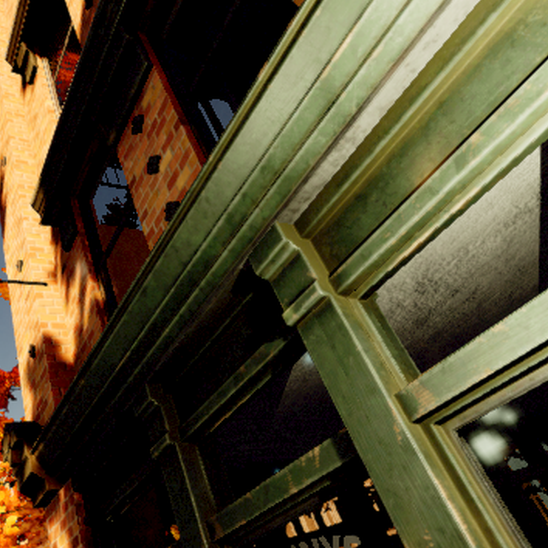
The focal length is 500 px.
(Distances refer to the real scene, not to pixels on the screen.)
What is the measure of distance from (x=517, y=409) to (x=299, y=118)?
8.53 meters

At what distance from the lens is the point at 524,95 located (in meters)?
1.71

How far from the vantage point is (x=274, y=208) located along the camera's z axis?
2.31m

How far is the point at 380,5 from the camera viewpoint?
186cm

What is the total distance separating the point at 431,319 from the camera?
3.93m

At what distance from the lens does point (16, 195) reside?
18.6 ft

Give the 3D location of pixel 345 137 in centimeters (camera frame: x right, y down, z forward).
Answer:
(27, -54, 207)

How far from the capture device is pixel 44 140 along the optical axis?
578 cm

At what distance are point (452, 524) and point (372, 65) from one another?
63.9 inches

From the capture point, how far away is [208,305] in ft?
8.74

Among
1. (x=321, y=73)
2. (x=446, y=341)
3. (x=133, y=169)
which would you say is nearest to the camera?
(x=321, y=73)

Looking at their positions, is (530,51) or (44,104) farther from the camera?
(44,104)

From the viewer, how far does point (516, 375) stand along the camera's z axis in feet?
5.56

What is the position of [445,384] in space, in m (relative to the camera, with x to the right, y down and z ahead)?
(0.57, 0.39, 1.80)

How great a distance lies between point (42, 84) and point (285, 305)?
5369mm

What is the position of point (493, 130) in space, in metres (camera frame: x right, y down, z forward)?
(0.70, -0.46, 1.77)

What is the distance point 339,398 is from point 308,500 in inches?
23.8

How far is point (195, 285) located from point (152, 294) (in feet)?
1.06

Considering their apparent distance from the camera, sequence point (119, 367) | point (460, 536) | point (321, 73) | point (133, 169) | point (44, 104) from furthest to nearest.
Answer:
point (44, 104) → point (133, 169) → point (119, 367) → point (321, 73) → point (460, 536)

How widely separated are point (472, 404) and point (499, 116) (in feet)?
3.16

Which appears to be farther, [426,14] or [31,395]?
[31,395]

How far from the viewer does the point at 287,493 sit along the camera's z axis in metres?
2.30

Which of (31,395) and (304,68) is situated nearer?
(304,68)
